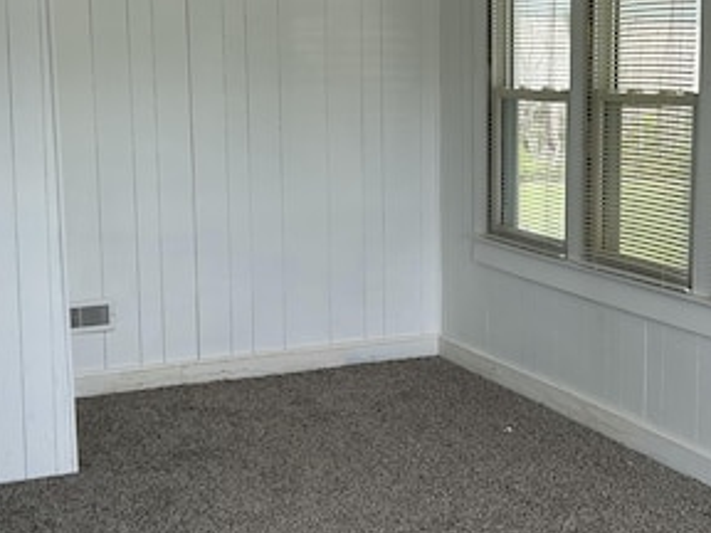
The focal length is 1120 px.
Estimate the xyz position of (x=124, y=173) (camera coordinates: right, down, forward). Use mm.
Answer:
(-1027, -419, 5147)

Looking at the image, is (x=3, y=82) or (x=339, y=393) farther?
(x=339, y=393)

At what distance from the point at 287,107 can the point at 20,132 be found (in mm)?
1638

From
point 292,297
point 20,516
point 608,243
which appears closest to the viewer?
point 20,516

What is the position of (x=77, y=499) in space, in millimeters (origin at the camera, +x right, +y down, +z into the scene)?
(-939, 794, 3963)

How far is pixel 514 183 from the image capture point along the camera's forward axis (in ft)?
17.0

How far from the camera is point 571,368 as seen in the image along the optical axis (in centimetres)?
475

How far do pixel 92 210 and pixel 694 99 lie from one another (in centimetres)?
270

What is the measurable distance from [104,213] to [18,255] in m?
1.11

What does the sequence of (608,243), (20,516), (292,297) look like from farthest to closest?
1. (292,297)
2. (608,243)
3. (20,516)

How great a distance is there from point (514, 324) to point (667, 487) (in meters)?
1.42

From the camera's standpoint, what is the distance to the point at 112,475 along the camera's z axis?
4199 millimetres

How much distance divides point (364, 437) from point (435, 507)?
2.65 feet

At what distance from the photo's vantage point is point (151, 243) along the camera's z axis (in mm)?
5244

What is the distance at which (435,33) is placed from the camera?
18.4 ft

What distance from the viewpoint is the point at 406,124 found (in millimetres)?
5633

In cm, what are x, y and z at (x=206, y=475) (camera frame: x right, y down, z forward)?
(-54, 76, 418)

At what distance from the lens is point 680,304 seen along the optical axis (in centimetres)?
401

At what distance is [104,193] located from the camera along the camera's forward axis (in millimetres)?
5134

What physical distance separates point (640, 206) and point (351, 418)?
5.00 feet

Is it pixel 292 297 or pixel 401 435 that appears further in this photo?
pixel 292 297

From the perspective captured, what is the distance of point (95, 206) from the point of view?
16.8ft
